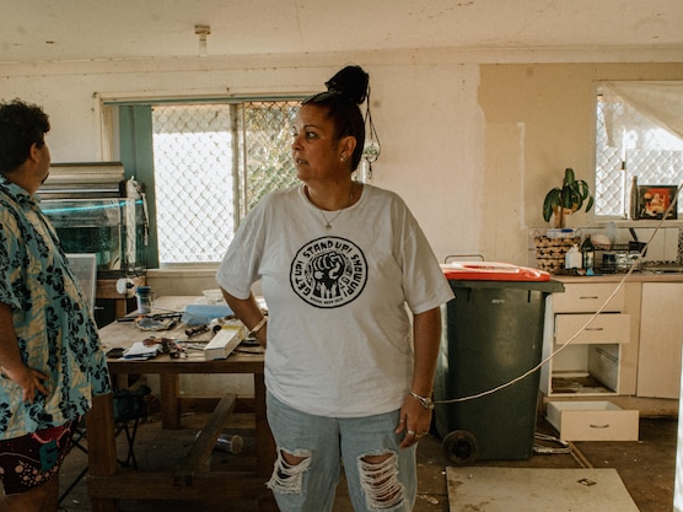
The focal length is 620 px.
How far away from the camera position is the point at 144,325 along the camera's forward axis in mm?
3182

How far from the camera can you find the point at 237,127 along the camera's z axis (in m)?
4.90

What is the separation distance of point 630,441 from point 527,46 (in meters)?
2.85

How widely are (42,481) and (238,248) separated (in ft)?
3.35

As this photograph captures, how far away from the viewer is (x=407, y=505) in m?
1.75

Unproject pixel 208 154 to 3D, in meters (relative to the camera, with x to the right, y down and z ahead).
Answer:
(-1.06, -0.81, 4.92)

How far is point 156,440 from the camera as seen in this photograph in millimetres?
3845

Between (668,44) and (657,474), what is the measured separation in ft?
10.3

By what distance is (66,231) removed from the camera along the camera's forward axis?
4.41 metres

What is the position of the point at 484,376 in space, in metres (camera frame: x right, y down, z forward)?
(0.80, 0.68, 3.51)

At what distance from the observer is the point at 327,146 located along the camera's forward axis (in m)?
1.70

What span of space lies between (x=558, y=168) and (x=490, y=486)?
2.64 metres

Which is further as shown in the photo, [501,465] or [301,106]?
[501,465]

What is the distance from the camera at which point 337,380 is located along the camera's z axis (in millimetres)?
1679

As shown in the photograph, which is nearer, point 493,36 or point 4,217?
point 4,217

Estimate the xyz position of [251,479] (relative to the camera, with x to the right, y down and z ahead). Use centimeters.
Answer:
(-42, 103, 279)

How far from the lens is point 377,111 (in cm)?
484

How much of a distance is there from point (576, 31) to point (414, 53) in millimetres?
1113

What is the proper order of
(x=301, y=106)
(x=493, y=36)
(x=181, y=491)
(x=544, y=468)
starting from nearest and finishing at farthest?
1. (x=301, y=106)
2. (x=181, y=491)
3. (x=544, y=468)
4. (x=493, y=36)

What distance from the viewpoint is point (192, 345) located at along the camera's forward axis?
2.79 meters

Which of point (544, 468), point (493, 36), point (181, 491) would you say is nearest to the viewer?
point (181, 491)

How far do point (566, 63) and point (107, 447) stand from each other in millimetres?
4175

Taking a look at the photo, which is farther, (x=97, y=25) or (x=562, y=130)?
(x=562, y=130)
